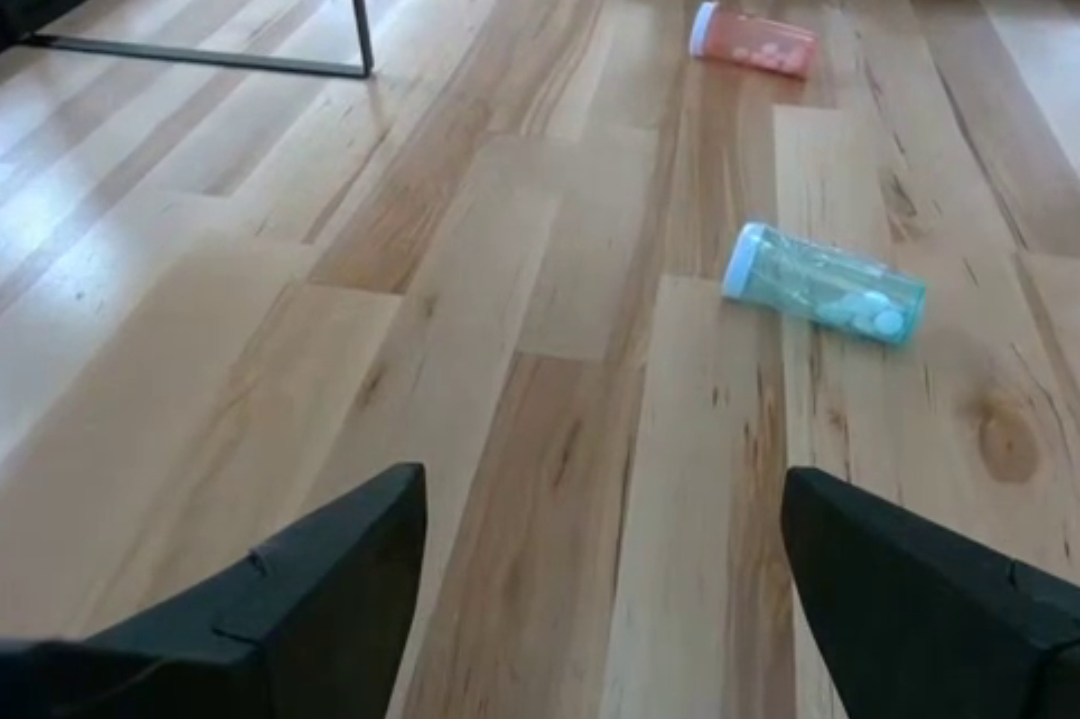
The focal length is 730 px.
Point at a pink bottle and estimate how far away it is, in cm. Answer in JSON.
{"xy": [760, 43], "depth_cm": 37.7}
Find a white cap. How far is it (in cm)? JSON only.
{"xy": [706, 10], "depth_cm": 37.9}
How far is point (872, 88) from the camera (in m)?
0.370
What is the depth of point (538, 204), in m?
0.295
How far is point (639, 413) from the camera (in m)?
0.223
